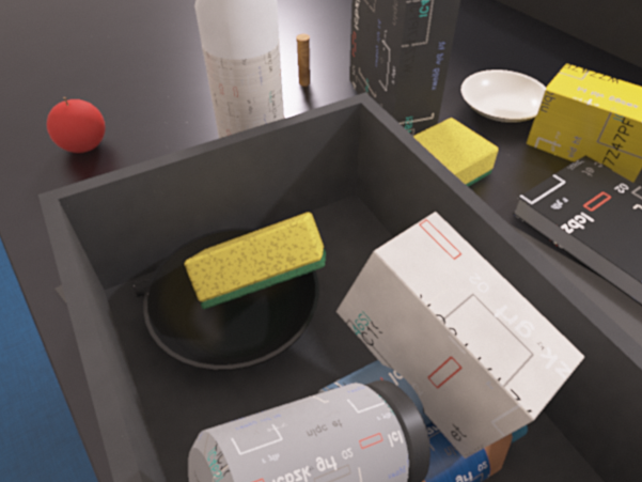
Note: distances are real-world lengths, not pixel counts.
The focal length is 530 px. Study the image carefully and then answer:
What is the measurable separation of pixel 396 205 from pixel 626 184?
259 mm

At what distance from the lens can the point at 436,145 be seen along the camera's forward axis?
59.1cm

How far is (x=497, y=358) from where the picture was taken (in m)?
0.299

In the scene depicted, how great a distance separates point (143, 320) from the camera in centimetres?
47.9

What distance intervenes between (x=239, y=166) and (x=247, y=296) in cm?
11.9

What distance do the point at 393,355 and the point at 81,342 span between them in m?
0.196

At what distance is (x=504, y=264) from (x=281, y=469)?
0.761 feet

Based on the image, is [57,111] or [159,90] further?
[159,90]

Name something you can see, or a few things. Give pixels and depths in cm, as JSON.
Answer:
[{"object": "jar", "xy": [318, 446], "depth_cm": 25.5}, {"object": "bowl", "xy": [228, 322], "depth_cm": 47.1}, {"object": "box", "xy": [457, 335], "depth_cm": 30.1}]

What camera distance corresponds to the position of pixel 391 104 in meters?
0.612

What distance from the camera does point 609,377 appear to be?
33.9cm

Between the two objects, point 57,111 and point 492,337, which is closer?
point 492,337

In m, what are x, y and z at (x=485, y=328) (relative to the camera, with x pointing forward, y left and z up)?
(0.309, -0.095, -0.051)

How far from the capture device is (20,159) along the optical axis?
63.9 cm

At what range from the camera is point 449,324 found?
30.3cm

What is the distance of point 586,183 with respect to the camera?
1.857 ft

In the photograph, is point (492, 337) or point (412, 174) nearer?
point (492, 337)

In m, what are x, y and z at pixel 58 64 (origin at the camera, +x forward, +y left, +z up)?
(0.788, 0.388, 0.260)
